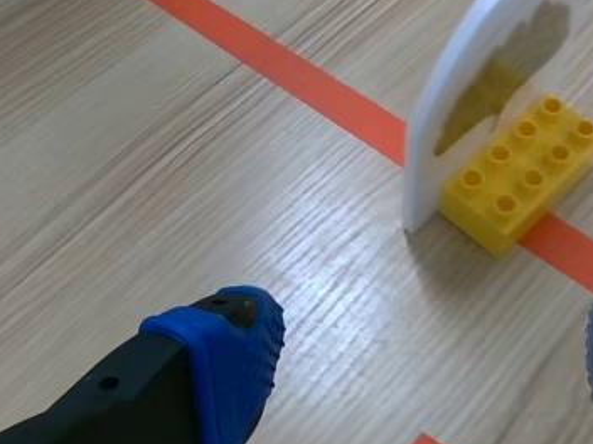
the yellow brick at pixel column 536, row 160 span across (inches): 1.3
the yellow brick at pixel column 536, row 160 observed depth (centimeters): 25.7
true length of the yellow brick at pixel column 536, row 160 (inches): 2.6
